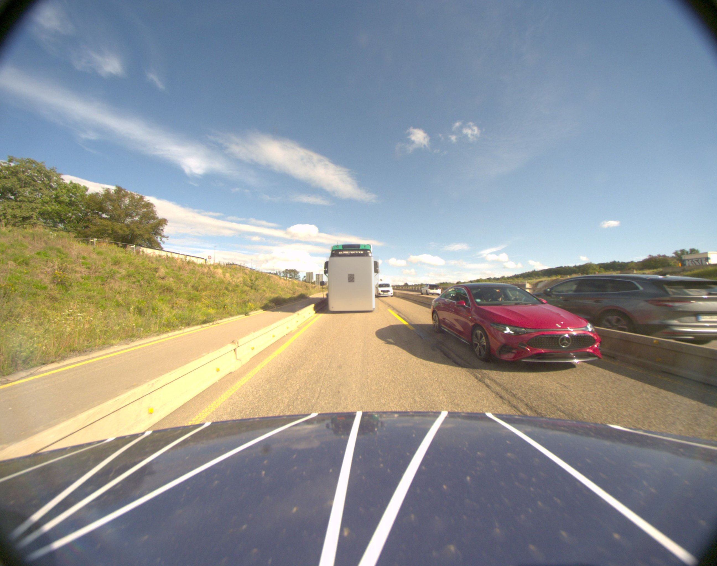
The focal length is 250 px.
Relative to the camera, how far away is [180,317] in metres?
10.8

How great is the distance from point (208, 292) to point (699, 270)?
6675 cm

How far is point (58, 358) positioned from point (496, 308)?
32.9 ft

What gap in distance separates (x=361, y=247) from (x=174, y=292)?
10866 mm

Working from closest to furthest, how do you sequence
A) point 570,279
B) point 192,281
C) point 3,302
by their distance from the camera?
point 3,302
point 192,281
point 570,279

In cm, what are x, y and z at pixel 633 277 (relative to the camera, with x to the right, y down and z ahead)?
(6300, -202, 5801)

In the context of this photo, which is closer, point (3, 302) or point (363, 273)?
point (3, 302)

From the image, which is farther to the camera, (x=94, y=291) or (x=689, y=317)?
(x=94, y=291)

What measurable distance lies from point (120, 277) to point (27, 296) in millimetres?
5021

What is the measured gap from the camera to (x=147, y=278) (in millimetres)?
14960

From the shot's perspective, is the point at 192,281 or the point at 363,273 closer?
the point at 363,273

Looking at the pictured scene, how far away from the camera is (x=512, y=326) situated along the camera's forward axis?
16.0ft

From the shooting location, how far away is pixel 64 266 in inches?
416

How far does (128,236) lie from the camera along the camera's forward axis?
4123 centimetres

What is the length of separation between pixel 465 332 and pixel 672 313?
360 cm

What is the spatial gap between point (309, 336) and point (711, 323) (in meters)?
8.53

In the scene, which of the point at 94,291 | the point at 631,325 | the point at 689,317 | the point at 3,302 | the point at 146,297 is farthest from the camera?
the point at 146,297

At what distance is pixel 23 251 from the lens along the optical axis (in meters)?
10.8

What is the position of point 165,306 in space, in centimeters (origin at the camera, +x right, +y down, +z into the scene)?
(-975, 101, 1259)

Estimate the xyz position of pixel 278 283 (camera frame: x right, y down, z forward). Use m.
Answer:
(-13.45, -0.45, 41.80)

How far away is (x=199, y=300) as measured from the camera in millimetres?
14890

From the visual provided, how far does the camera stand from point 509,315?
5.37 metres

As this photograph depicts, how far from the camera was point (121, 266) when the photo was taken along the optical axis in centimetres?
1414
